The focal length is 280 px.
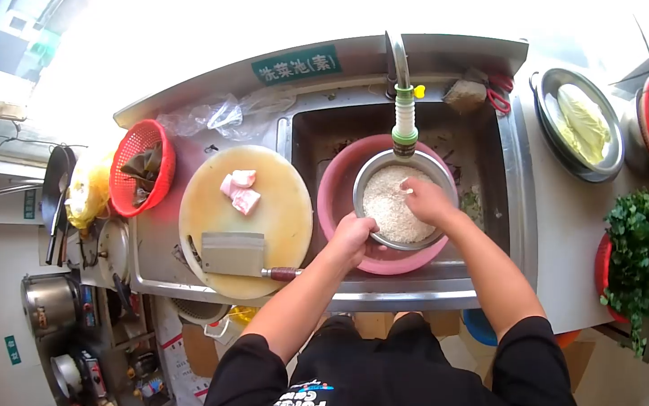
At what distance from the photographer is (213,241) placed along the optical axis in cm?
64.7

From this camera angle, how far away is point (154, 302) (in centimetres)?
162.4

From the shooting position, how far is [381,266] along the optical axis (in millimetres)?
668

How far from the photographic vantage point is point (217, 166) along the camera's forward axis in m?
0.662

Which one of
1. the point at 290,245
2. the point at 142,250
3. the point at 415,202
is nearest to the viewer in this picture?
the point at 415,202

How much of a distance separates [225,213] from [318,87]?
378 mm

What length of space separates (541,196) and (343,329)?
2.035 feet

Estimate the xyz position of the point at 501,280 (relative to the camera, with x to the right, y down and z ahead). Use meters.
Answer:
(0.243, 0.101, 0.315)

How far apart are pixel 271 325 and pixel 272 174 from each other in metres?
0.362

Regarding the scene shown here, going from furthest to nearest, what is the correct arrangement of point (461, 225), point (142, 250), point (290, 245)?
point (142, 250), point (290, 245), point (461, 225)

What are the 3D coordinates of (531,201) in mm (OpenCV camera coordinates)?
(467, -18, 506)

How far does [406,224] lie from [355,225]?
13.5cm

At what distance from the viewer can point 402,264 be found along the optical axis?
2.165ft

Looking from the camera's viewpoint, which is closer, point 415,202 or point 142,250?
point 415,202

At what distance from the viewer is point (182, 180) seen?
0.749 meters

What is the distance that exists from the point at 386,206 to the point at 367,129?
0.588m

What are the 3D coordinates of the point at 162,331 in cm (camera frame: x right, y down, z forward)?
(-120.0, 88.1, 160.5)

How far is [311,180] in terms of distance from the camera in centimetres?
82.6

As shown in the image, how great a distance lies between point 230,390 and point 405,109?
442 mm

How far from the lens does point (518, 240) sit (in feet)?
1.669

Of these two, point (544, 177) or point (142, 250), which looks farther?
point (142, 250)

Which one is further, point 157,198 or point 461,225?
point 157,198

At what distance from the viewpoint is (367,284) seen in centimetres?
63.5
